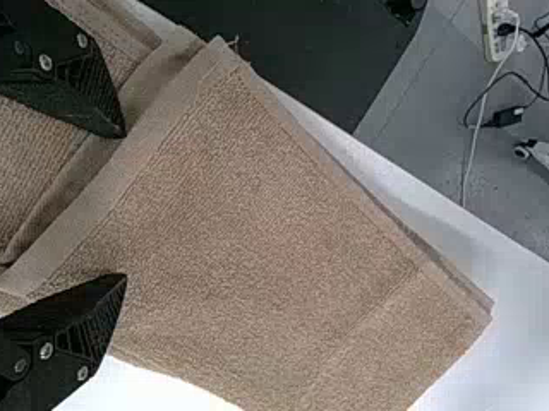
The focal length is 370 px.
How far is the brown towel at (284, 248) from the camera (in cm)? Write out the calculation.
Real span ≈ 16.5 cm
Endpoints: (164, 373), (352, 180)
Span in the image = √((352 − 164)² + (373 − 180)²) = 269 px
Distance from the camera = focal length × real span ÷ span in the image = 370 × 16.5 ÷ 269 = 22.7 cm
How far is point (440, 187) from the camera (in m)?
1.284
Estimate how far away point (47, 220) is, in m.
0.183
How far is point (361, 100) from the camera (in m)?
0.732
